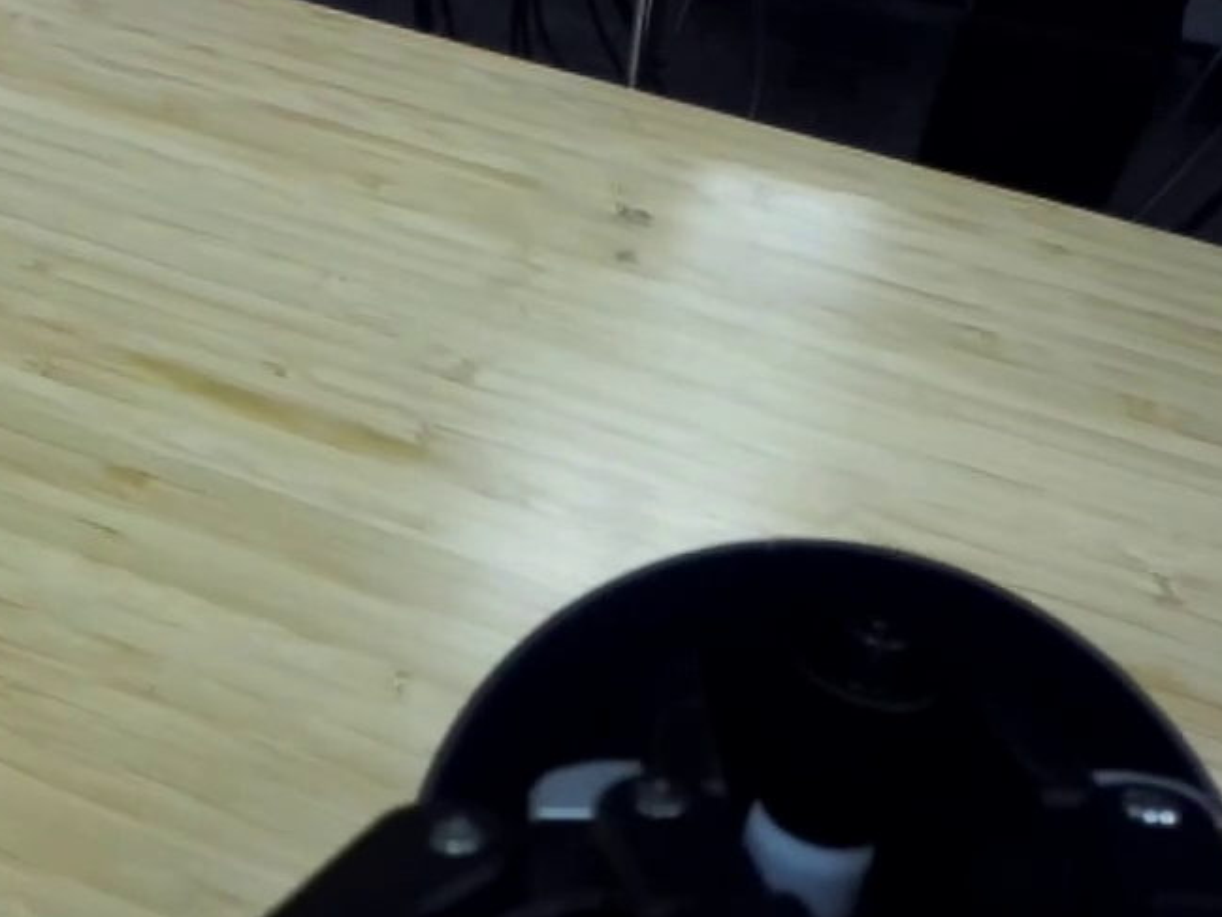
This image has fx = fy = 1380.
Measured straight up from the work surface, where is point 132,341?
about 0 cm
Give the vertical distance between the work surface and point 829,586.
about 12 cm
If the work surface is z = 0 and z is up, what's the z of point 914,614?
about 12 cm
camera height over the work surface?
about 26 cm
